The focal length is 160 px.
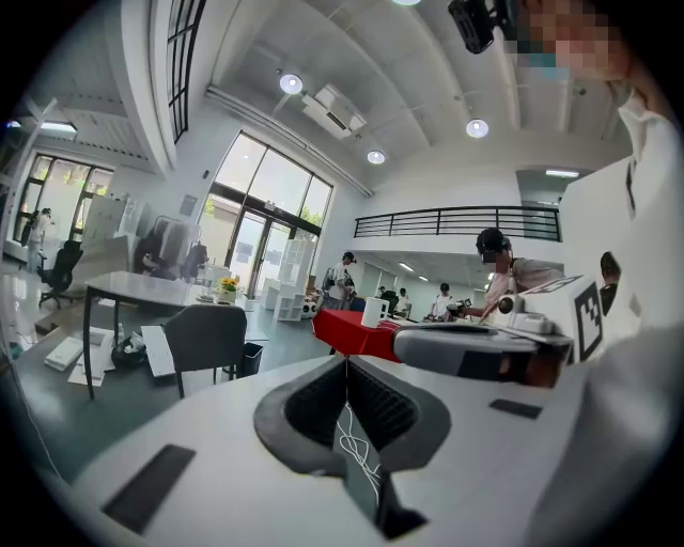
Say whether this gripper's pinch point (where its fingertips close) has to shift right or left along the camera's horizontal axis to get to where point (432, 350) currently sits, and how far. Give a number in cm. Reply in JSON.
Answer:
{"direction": "right", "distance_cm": 4.8}

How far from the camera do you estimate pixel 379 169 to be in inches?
227.41

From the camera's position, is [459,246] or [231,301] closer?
[231,301]

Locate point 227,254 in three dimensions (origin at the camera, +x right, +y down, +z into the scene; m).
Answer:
(-3.033, -0.499, 3.615)

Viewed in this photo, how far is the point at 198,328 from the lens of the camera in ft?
1.940

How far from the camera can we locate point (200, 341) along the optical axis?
60.9 centimetres

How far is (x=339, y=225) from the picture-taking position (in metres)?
5.655

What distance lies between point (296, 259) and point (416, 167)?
4.953m

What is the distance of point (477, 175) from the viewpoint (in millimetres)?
3285

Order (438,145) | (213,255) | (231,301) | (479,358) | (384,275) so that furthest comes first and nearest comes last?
(384,275), (438,145), (213,255), (231,301), (479,358)

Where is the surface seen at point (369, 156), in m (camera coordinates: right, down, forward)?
(0.753, -3.625, 4.293)

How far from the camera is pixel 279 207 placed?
4.387 metres

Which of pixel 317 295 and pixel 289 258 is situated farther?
pixel 317 295

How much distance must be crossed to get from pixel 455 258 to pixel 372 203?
11.735 feet

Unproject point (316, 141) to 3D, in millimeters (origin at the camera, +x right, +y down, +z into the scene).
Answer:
(-877, -4189, 4210)

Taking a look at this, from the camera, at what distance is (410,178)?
4.760m

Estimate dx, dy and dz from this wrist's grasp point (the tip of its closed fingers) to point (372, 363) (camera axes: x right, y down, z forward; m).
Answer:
(0.010, 0.005, -0.014)

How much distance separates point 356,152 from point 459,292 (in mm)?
6780

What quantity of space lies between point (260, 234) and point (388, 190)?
4.554 metres

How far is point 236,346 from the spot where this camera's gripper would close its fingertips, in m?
1.002

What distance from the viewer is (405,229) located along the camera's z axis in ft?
15.346

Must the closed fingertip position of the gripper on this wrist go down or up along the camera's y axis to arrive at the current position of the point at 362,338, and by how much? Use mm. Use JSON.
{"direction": "down", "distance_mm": 461}

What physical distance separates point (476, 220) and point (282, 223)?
532.1cm

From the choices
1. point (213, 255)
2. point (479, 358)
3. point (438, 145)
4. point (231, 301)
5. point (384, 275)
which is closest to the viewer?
point (479, 358)

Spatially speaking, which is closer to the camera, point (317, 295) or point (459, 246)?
point (459, 246)

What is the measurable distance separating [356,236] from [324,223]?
1382 mm

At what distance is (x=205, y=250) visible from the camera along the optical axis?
2858mm
